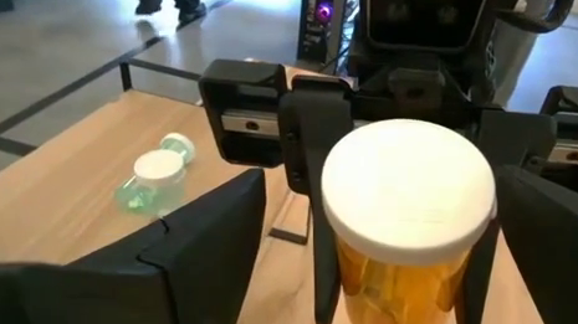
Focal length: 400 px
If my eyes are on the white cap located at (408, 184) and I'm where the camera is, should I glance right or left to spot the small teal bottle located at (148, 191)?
Left.
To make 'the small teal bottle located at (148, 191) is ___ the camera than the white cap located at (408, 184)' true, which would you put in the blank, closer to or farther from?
Farther from.
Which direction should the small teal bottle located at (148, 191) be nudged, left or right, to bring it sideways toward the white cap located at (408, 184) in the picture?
Right.
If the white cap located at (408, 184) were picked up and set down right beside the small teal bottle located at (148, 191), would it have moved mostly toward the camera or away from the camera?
Away from the camera.
